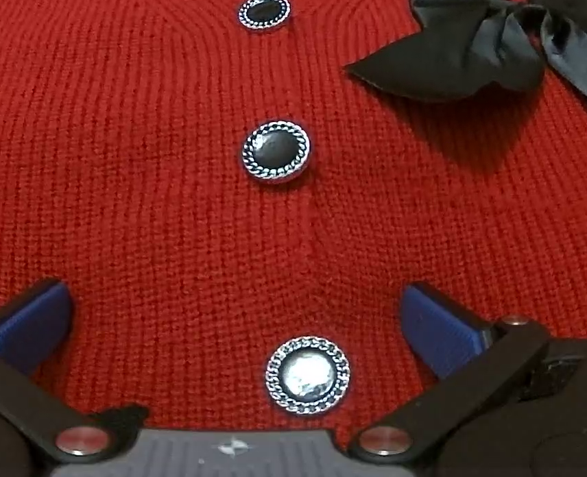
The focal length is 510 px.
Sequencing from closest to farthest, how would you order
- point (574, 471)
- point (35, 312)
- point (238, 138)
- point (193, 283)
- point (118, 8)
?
point (574, 471)
point (35, 312)
point (193, 283)
point (238, 138)
point (118, 8)

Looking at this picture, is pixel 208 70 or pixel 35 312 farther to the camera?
pixel 208 70

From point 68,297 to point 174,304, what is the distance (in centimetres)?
2.9

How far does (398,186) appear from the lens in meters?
0.15

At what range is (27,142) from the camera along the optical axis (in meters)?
0.16

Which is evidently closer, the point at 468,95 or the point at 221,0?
the point at 468,95

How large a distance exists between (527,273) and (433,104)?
68 millimetres

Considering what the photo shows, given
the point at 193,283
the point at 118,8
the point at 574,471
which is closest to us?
the point at 574,471

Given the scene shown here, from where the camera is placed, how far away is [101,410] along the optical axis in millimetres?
117

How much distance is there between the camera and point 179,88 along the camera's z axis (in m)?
0.17

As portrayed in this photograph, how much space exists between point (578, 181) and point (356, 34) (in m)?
0.10

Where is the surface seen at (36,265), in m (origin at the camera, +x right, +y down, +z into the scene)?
(-0.073, 0.009, 0.133)

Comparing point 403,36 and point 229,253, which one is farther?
point 403,36

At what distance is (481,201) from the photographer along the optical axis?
0.488 feet

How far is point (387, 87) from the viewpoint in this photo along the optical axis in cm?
17.1

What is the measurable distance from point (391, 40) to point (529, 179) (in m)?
0.08

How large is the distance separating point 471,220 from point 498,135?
0.04 metres

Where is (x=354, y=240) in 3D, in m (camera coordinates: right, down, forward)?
(0.017, 0.001, 0.140)

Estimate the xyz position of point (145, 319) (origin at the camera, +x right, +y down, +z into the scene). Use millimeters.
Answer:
(-38, 21, 127)

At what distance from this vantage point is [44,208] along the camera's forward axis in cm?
14.2

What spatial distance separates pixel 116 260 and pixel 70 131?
56 mm

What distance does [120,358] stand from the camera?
0.12 metres

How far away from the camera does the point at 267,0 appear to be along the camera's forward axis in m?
0.20
